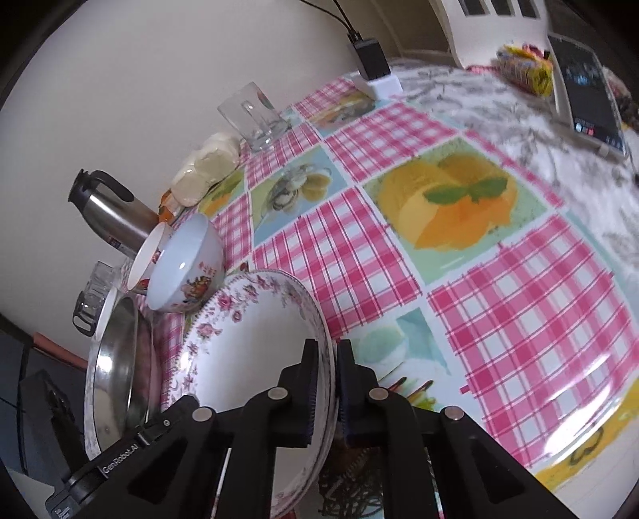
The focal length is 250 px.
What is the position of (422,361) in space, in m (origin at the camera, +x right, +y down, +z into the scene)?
(0.054, 0.044, 0.123)

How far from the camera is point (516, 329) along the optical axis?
10.1cm

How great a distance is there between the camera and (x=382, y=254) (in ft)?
0.547

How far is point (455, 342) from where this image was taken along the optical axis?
0.118 metres

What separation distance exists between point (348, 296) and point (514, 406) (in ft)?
0.413

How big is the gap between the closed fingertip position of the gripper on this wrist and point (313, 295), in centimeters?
5.9

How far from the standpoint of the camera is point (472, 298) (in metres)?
0.123

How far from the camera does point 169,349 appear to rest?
25.2 centimetres

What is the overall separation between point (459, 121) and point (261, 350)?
292 millimetres

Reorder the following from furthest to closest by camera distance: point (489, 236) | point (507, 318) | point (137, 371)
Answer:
point (137, 371)
point (489, 236)
point (507, 318)

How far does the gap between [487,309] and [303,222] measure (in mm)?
171

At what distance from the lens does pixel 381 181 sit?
20.0cm

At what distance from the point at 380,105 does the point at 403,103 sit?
1.43 inches

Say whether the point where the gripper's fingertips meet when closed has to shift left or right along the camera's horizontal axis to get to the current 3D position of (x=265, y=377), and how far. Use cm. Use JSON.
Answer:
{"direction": "left", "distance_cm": 4.4}

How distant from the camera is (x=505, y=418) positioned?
84mm

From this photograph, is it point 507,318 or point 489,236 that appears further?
point 489,236

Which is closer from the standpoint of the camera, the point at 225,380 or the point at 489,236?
the point at 489,236

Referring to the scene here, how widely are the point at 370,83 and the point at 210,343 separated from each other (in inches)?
15.29

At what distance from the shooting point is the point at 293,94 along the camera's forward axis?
18.08 inches

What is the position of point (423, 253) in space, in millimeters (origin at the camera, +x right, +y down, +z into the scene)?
(66, -19, 152)

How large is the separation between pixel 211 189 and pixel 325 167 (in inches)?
11.02

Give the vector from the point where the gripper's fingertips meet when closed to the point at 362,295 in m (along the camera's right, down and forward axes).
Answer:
(0.025, -0.027, 0.031)

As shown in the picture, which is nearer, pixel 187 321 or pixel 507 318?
pixel 507 318

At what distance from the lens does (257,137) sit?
0.373 metres

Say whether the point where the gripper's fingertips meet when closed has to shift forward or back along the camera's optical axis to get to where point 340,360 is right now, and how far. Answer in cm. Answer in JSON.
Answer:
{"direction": "back", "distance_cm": 2.9}

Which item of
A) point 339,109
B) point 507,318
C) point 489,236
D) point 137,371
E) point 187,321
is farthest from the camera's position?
point 339,109

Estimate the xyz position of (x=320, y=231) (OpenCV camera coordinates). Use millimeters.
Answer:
(-3, -43, 207)
